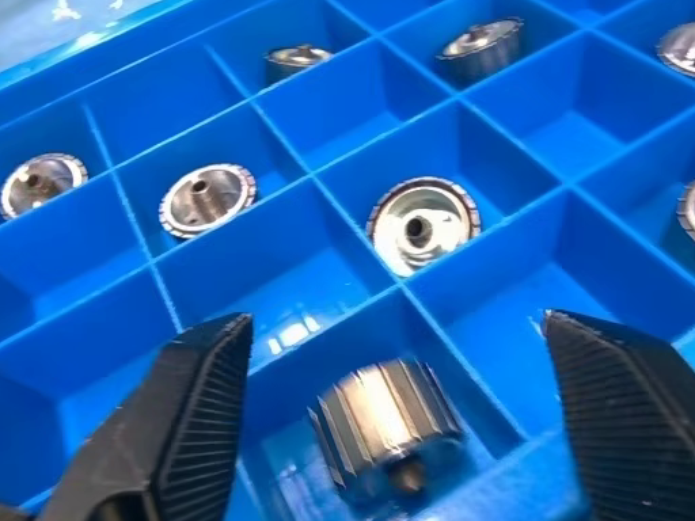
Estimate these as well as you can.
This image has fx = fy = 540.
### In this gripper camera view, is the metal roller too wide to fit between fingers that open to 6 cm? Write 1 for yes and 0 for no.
0

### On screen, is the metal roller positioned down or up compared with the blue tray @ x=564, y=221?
Down.

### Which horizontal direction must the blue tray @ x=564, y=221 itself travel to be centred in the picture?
Left.

